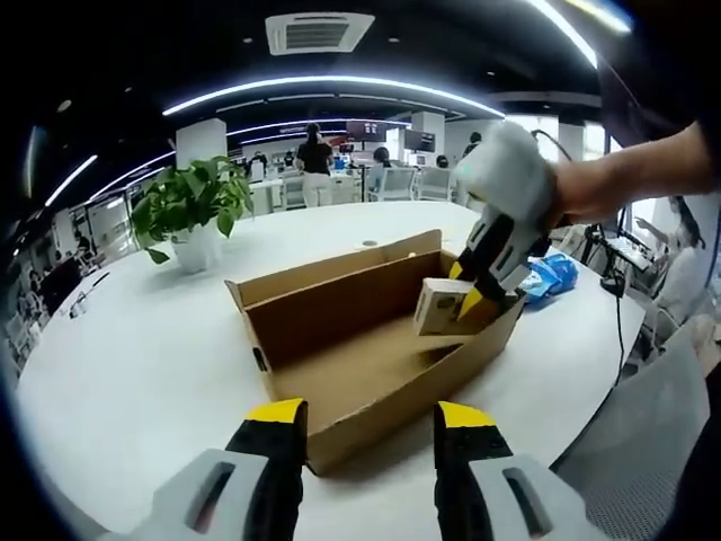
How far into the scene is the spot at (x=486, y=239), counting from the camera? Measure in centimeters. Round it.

Approximately 23 centimeters

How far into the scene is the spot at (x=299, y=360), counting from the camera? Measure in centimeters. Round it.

Approximately 28 centimeters

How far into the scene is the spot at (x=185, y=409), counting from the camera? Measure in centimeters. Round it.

Approximately 19 centimeters

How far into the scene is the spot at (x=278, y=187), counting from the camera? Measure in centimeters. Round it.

Approximately 279 centimeters

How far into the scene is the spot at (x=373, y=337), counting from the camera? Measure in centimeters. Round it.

Approximately 32 centimeters

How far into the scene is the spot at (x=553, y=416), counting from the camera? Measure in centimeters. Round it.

Approximately 19 centimeters

